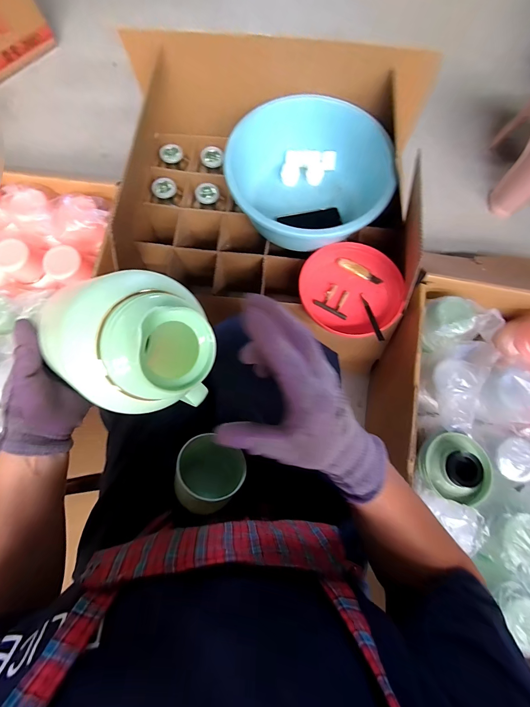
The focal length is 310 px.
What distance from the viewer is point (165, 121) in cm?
79.2

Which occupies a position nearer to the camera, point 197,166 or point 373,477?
point 373,477

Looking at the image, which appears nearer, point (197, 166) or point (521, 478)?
point (521, 478)

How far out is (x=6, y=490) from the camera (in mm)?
311

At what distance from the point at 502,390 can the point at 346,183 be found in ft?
1.981

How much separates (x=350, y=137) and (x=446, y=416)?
676mm

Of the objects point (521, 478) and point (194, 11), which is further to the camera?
point (194, 11)

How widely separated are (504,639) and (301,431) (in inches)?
9.45

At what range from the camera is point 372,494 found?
265 millimetres

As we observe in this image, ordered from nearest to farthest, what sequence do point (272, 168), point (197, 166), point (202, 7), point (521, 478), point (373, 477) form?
1. point (373, 477)
2. point (521, 478)
3. point (272, 168)
4. point (197, 166)
5. point (202, 7)

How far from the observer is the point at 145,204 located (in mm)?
785

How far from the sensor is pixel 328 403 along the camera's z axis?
0.231m

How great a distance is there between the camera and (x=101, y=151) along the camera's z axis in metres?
1.179

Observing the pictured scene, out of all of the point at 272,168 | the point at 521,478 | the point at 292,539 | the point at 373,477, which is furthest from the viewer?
the point at 272,168

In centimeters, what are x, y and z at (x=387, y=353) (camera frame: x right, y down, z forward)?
(31.5, -0.1, 78.4)

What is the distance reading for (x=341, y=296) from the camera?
719mm

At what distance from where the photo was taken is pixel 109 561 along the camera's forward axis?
0.266 m

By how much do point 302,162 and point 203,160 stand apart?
273mm

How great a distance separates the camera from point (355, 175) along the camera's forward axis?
767mm

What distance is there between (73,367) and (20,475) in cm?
15.9

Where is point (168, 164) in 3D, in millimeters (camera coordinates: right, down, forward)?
(-265, -516, 834)

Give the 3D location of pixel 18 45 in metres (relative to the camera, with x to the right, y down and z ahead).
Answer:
(-0.874, -1.093, 1.083)

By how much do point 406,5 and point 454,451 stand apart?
1.836 m
